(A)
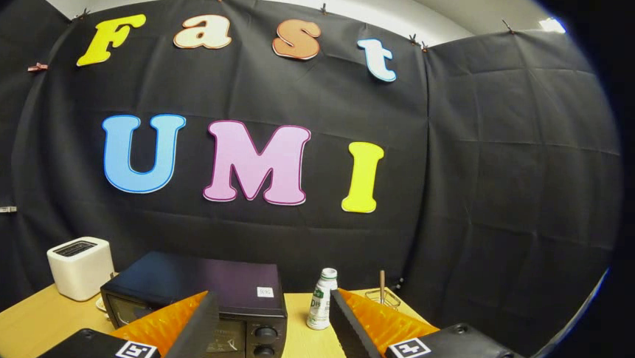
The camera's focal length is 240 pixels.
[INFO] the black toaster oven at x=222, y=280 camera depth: 39.0 centimetres
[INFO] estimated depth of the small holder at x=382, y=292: 56.4 centimetres
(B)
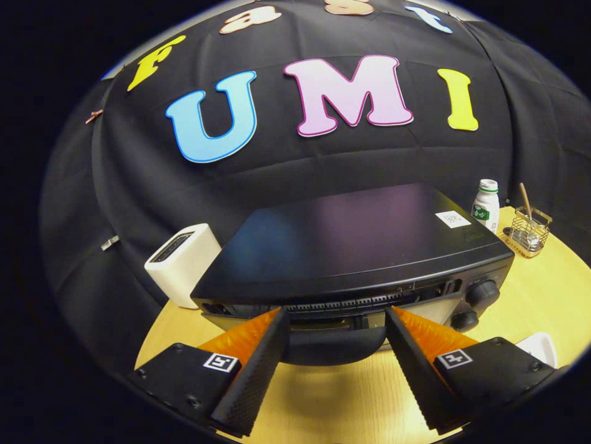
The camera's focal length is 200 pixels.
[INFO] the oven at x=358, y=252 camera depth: 17.4 centimetres
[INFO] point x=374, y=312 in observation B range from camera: 13.3 centimetres
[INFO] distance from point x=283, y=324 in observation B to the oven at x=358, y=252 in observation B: 9.6 centimetres
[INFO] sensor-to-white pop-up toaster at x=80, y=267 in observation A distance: 33.4 centimetres
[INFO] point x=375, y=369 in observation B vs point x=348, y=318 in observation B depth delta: 5.5 centimetres
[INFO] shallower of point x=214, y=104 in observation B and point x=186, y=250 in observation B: point x=186, y=250 in observation B
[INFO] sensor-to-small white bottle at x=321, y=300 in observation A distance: 51.6 centimetres
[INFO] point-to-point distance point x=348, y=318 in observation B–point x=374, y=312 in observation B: 2.2 centimetres
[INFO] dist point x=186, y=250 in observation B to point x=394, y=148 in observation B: 64.9 centimetres
